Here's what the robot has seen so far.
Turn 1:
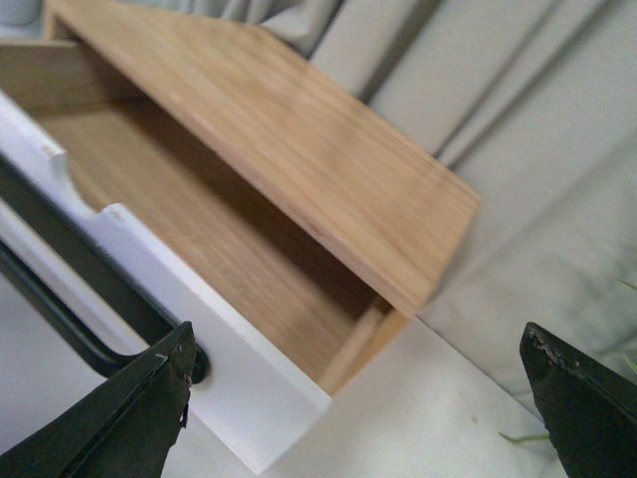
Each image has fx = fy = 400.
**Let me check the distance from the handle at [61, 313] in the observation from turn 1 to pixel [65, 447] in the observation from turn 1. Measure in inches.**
5.3in

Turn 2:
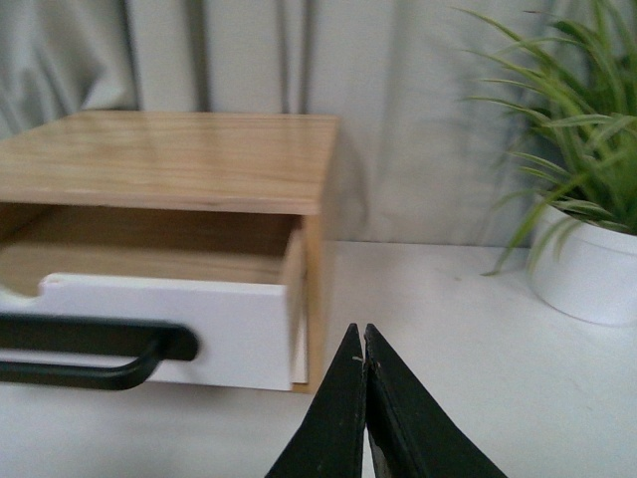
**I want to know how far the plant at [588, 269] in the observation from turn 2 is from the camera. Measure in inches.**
17.7in

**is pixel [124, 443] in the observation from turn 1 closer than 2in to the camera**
nope

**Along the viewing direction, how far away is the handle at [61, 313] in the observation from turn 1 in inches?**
6.9in

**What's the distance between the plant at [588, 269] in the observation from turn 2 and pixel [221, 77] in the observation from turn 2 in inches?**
19.9in

